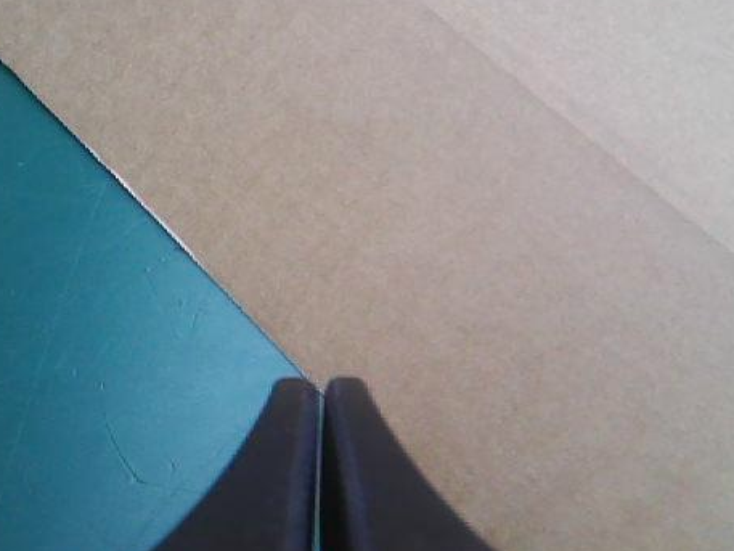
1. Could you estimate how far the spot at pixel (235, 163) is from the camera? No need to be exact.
around 9 inches
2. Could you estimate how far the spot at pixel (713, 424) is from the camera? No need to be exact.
around 9 inches
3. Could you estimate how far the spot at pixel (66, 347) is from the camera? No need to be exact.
around 9 inches
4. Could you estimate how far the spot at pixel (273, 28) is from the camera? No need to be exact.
around 10 inches
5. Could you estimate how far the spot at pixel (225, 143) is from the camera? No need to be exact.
around 9 inches
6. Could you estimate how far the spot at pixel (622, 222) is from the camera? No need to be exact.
around 9 inches
